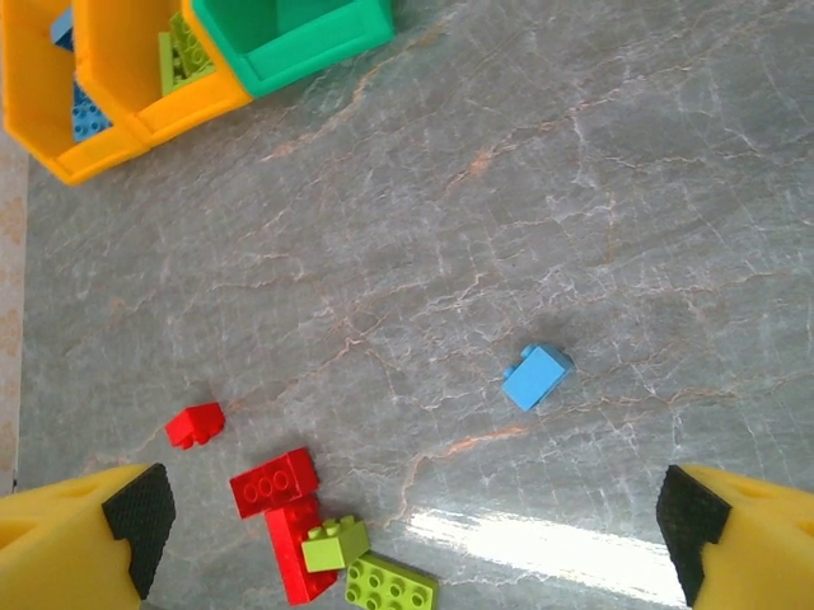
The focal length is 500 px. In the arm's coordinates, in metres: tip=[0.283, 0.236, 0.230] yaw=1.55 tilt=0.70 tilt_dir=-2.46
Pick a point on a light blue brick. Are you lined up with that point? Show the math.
Light blue brick: pixel (536, 376)
Spot straight below the gripper: (594, 382)
Gap right in the picture ≈ -0.025 m
Gap up in the picture ≈ 0.004 m
Picture right, in the arm's axes = (cos(yaw), sin(yaw)) = (cos(1.55), sin(1.55)) = (0.021, 1.000)
Picture up, in the arm's axes = (-sin(yaw), cos(yaw)) = (-1.000, 0.021)
Move = gap right × picture right + gap up × picture up = -0.025 × (0.021, 1.000) + 0.004 × (-1.000, 0.021) = (-0.005, -0.025) m
New position = tip + move = (0.283, 0.236) + (-0.005, -0.025) = (0.278, 0.211) m
Distance to move = √((-0.005)² + (-0.025)²) = 0.025 m
Lined up (within 0.02 m)? 0.025 ≥ 0.02, so no
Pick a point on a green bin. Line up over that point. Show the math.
Green bin: pixel (299, 57)
Spot straight below the gripper: (594, 382)
Gap right in the picture ≈ -0.181 m
Gap up in the picture ≈ 0.216 m
Picture right, in the arm's axes = (cos(yaw), sin(yaw)) = (cos(1.55), sin(1.55)) = (0.021, 1.000)
Picture up, in the arm's axes = (-sin(yaw), cos(yaw)) = (-1.000, 0.021)
Move = gap right × picture right + gap up × picture up = -0.181 × (0.021, 1.000) + 0.216 × (-1.000, 0.021) = (-0.220, -0.176) m
New position = tip + move = (0.283, 0.236) + (-0.220, -0.176) = (0.063, 0.060) m
Distance to move = √((-0.220)² + (-0.176)²) = 0.282 m
Lined up before moving (within 0.02 m)? 0.282 ≥ 0.02, so no
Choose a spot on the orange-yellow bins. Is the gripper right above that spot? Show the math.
Orange-yellow bins: pixel (191, 95)
Spot straight below the gripper: (594, 382)
Gap right in the picture ≈ -0.278 m
Gap up in the picture ≈ 0.208 m
Picture right, in the arm's axes = (cos(yaw), sin(yaw)) = (cos(1.55), sin(1.55)) = (0.021, 1.000)
Picture up, in the arm's axes = (-sin(yaw), cos(yaw)) = (-1.000, 0.021)
Move = gap right × picture right + gap up × picture up = -0.278 × (0.021, 1.000) + 0.208 × (-1.000, 0.021) = (-0.214, -0.274) m
New position = tip + move = (0.283, 0.236) + (-0.214, -0.274) = (0.069, -0.038) m
Distance to move = √((-0.214)² + (-0.274)²) = 0.348 m
Lined up (within 0.02 m)? 0.348 ≥ 0.02, so no
